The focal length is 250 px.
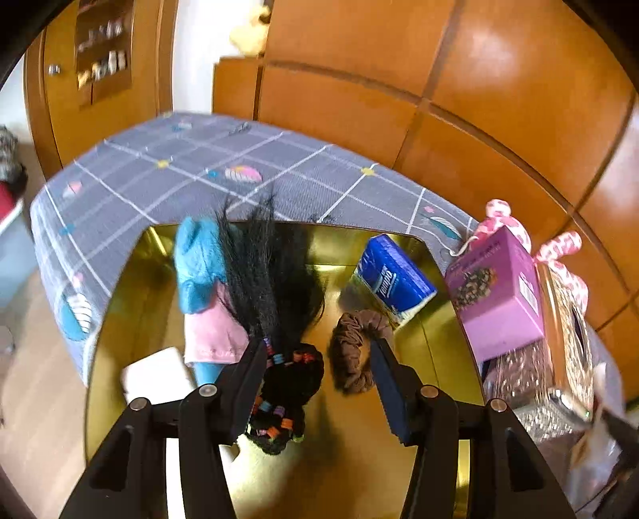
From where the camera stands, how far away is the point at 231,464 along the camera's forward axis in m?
0.131

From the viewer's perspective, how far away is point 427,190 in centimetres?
42.5

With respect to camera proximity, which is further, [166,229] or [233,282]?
[166,229]

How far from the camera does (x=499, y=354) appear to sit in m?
0.178

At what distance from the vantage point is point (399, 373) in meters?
0.082

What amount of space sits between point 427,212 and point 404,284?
236 mm

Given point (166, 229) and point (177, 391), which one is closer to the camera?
point (177, 391)

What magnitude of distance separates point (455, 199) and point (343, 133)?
0.279m

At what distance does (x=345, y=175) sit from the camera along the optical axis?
38.9 centimetres

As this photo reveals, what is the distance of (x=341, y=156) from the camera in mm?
436

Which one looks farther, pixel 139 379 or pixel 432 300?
pixel 432 300

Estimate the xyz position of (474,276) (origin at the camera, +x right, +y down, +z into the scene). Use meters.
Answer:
(0.160, -0.002, 0.214)

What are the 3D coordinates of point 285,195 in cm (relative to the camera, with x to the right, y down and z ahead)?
(-4.4, -11.4, 32.7)

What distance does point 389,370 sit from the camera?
3.36 inches

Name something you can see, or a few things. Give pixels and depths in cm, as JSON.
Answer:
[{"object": "black doll", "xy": [280, 319], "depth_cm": 15.5}]

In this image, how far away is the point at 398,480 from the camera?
0.459 ft

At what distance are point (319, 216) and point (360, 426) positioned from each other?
245 millimetres

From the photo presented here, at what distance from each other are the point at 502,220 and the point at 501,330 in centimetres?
16.0
